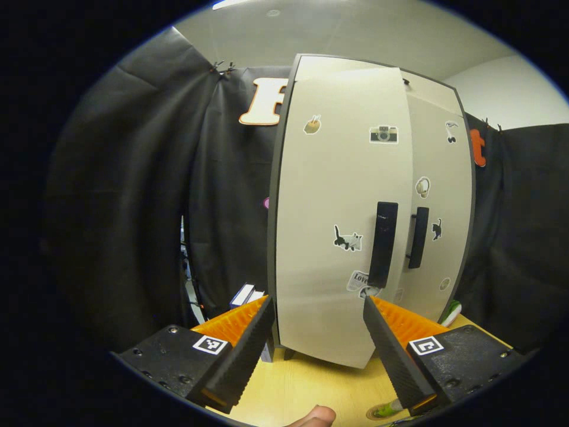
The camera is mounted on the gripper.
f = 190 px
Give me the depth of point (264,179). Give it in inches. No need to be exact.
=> Maybe 29 inches.
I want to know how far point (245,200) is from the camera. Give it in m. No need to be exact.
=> Estimated at 0.75 metres.
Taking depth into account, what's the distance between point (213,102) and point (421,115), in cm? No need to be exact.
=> 83 centimetres
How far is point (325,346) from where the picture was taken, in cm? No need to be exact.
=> Somewhere near 33 centimetres.
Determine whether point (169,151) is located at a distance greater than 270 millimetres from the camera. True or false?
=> True
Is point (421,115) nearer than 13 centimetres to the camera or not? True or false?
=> False
